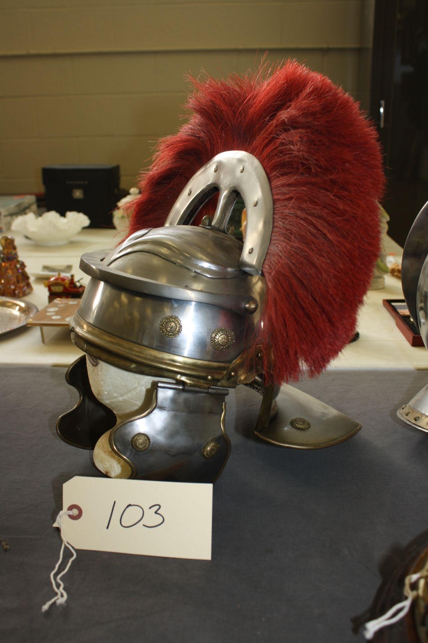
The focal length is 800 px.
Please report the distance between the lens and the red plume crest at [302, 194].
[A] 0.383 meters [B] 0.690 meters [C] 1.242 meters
B
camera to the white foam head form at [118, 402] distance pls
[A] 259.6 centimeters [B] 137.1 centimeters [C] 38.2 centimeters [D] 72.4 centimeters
D
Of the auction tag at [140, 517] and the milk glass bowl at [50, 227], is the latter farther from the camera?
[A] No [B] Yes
B
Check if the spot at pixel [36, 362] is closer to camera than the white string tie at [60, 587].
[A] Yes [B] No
B
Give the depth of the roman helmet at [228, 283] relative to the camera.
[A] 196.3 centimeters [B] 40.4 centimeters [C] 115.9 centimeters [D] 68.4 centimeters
D
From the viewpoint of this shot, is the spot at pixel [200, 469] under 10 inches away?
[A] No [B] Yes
A
